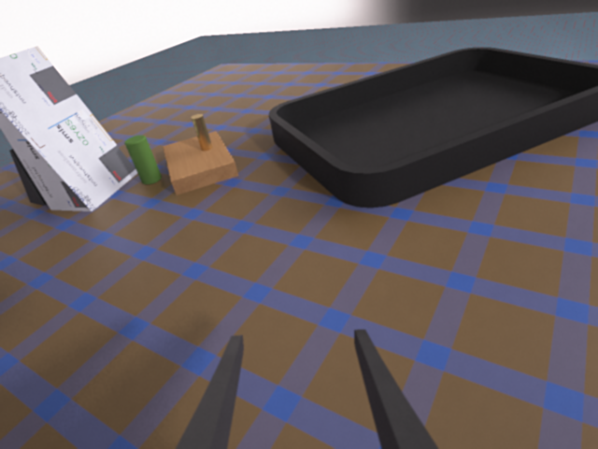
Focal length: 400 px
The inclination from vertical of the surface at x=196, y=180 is 0°.
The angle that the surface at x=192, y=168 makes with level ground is 1°.
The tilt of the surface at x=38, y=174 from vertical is 0°.
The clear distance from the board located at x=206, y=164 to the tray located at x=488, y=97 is 2 inches.
